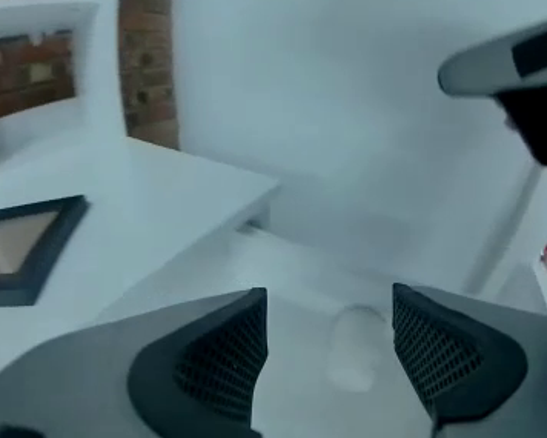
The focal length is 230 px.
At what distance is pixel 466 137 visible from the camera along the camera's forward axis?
12.82 inches

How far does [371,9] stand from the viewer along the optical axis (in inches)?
11.87

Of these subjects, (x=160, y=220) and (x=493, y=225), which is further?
(x=493, y=225)

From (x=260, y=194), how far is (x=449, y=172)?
406 mm

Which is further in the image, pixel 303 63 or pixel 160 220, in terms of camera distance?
pixel 303 63

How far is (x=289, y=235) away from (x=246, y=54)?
0.533 m

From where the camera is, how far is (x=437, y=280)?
1.719 ft

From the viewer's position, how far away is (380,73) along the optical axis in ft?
1.177

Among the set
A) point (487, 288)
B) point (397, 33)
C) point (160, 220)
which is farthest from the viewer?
point (487, 288)

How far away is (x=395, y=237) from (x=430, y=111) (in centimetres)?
31.6

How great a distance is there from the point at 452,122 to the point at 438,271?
383 mm

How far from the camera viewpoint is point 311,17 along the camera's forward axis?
0.371m

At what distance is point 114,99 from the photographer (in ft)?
1.157

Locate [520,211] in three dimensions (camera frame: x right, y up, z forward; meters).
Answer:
(0.500, -0.009, 0.317)

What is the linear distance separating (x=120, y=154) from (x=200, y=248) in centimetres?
23.9

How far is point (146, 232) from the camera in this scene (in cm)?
17.4

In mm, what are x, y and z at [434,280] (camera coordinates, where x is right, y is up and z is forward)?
(415, -182, 528)

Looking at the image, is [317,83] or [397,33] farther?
[317,83]

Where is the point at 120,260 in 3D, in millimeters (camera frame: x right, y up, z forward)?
(-102, -30, 150)

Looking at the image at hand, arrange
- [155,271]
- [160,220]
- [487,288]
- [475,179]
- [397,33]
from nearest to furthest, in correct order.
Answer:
[155,271] → [160,220] → [397,33] → [475,179] → [487,288]

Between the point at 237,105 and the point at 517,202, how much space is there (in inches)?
28.54

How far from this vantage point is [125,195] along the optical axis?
0.706ft

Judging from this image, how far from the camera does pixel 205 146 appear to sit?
2.461 feet
